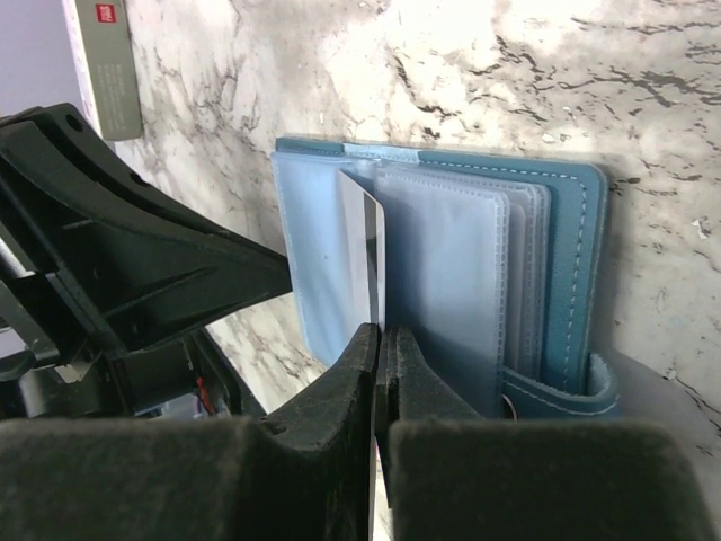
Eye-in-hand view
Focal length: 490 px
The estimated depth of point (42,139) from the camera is 19 cm.
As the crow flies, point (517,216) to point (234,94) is 19 cm.
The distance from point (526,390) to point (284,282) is 14 cm.
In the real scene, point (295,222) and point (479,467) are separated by 19 cm, point to point.
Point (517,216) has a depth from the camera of 12 cm.
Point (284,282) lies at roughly 23 cm from the camera.
